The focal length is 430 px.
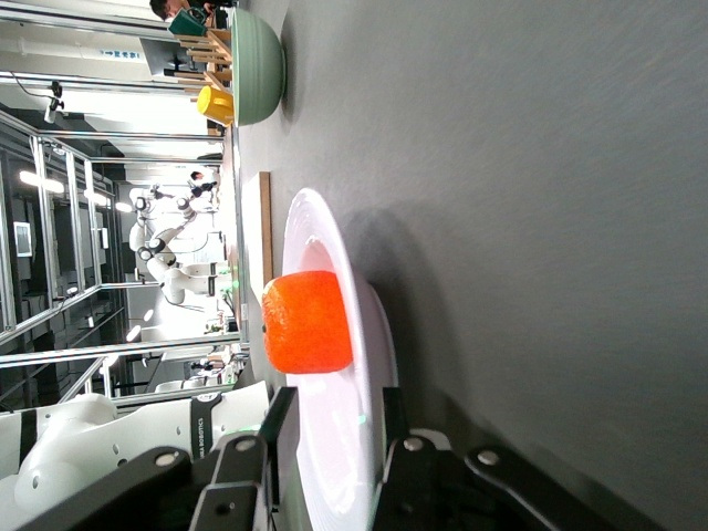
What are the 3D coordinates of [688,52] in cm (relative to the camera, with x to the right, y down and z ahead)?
(6.2, -4.0, 8.0)

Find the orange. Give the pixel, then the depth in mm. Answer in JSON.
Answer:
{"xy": [308, 320], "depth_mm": 216}

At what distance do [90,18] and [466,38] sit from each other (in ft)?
4.983

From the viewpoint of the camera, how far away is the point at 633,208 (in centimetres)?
9.2

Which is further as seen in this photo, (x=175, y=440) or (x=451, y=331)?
(x=175, y=440)

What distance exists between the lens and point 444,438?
0.151 m

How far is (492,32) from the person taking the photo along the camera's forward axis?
0.438 feet

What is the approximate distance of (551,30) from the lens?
0.111 meters

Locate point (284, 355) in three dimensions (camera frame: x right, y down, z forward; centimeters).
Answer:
(-3.8, 4.6, 22.2)

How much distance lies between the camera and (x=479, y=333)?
0.150 meters

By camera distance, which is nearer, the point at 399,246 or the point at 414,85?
the point at 414,85

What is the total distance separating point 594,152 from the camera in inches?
3.95

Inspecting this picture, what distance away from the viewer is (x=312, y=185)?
1.267ft

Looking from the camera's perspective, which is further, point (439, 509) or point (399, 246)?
point (399, 246)

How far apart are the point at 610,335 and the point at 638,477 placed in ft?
0.103

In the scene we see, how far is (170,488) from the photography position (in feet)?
0.346

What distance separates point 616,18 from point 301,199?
0.188 m

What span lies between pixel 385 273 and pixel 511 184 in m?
0.110
